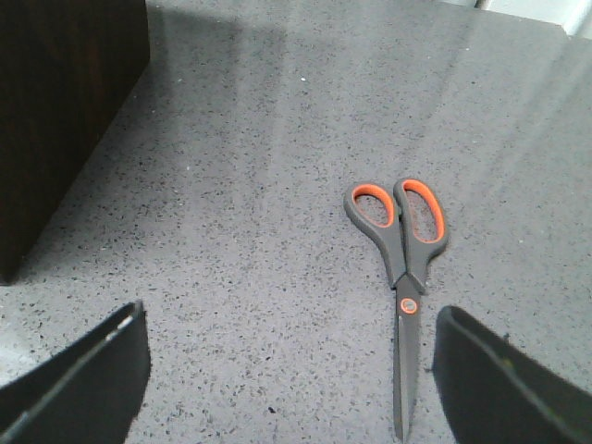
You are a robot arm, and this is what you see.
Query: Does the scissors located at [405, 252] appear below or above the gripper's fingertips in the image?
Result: above
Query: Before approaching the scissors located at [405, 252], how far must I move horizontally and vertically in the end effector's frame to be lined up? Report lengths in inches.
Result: 3.0 inches to the right, then 2.7 inches down
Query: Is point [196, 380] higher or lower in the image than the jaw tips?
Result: lower
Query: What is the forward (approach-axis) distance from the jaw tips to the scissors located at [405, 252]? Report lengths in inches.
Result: 7.5 inches
